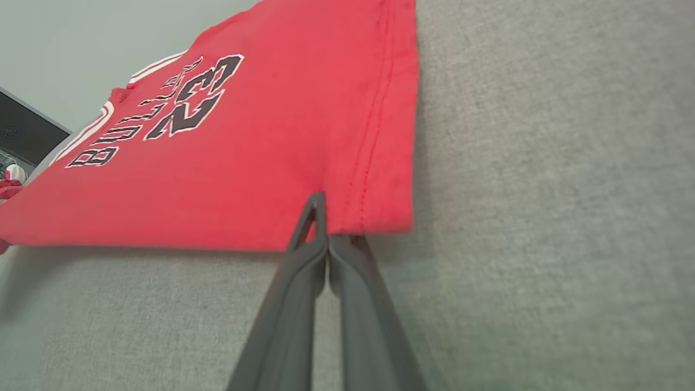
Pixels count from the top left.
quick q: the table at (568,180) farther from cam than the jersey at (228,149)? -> no
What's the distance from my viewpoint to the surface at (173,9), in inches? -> ~24.2 inches
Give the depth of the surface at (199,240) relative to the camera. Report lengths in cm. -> ~14.6 centimeters
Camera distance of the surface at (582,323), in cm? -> ~8.5 centimeters
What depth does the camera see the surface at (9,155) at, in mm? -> ~1573 millimeters
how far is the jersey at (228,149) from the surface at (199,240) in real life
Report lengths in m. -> ~0.051 meters
